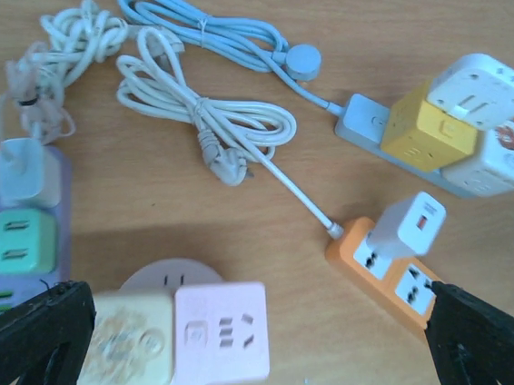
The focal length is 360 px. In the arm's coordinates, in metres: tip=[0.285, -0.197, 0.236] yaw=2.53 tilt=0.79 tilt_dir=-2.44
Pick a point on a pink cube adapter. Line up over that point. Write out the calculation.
Pink cube adapter: pixel (223, 330)
Spot straight below the gripper: (202, 294)
Gap right in the picture ≈ 0.015 m
Gap up in the picture ≈ -0.021 m
Picture right, in the arm's axes = (cos(yaw), sin(yaw)) = (cos(2.53), sin(2.53)) = (-0.819, 0.574)
Picture up, in the arm's axes = (-sin(yaw), cos(yaw)) = (-0.574, -0.819)
Move = gap right · picture right + gap up · picture up = 0.015 · (-0.819, 0.574) + (-0.021) · (-0.574, -0.819) = (0.000, 0.026) m
Goal = tip + move = (0.285, -0.197) + (0.000, 0.026) = (0.285, -0.171) m
Length of the move = √(0.000² + 0.026²) = 0.026 m
Lined up before the move (within 0.02 m)? 0.026 ≥ 0.02, so no
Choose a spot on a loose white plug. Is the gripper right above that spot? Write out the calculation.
Loose white plug: pixel (232, 169)
Spot straight below the gripper: (202, 294)
Gap right in the picture ≈ 0.027 m
Gap up in the picture ≈ 0.106 m
Picture right, in the arm's axes = (cos(yaw), sin(yaw)) = (cos(2.53), sin(2.53)) = (-0.819, 0.574)
Picture up, in the arm's axes = (-sin(yaw), cos(yaw)) = (-0.574, -0.819)
Move = gap right · picture right + gap up · picture up = 0.027 · (-0.819, 0.574) + 0.106 · (-0.574, -0.819) = (-0.083, -0.071) m
Goal = tip + move = (0.285, -0.197) + (-0.083, -0.071) = (0.202, -0.268) m
Length of the move = √((-0.083)² + (-0.071)²) = 0.109 m
Lined up (within 0.02 m)? 0.109 ≥ 0.02, so no
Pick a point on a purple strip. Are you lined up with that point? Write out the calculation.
Purple strip: pixel (28, 286)
Spot straight below the gripper: (202, 294)
Gap right in the picture ≈ -0.120 m
Gap up in the picture ≈ 0.002 m
Picture right, in the arm's axes = (cos(yaw), sin(yaw)) = (cos(2.53), sin(2.53)) = (-0.819, 0.574)
Picture up, in the arm's axes = (-sin(yaw), cos(yaw)) = (-0.574, -0.819)
Move = gap right · picture right + gap up · picture up = -0.120 · (-0.819, 0.574) + 0.002 · (-0.574, -0.819) = (0.097, -0.071) m
Goal = tip + move = (0.285, -0.197) + (0.097, -0.071) = (0.382, -0.268) m
Length of the move = √(0.097² + (-0.071)²) = 0.120 m
Lined up (within 0.02 m)? 0.120 ≥ 0.02, so no
